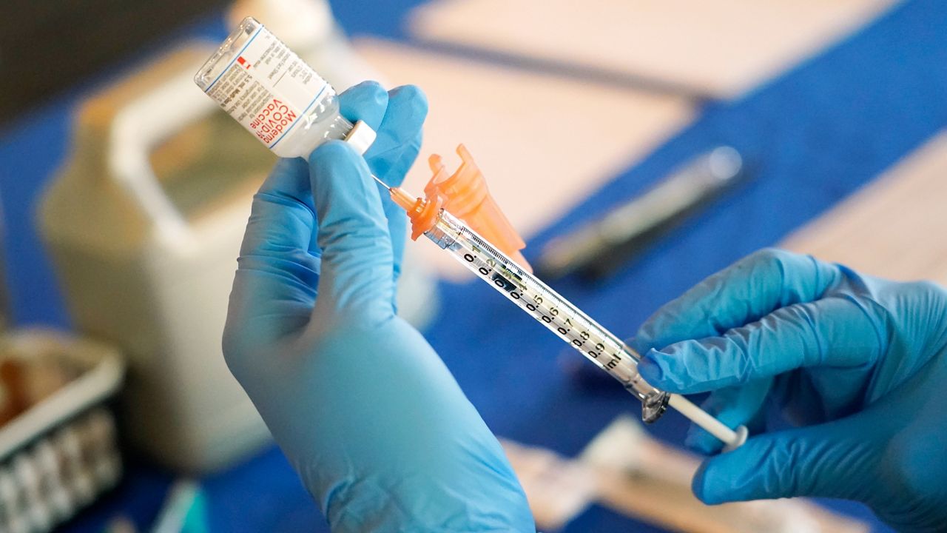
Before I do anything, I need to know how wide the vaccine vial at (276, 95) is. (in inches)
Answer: 0.9 in
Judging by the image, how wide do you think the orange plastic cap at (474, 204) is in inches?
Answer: 0.5 in
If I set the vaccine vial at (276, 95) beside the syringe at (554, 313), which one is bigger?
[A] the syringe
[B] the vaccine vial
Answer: A
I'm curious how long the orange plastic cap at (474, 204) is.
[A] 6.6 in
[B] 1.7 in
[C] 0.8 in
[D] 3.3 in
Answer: B
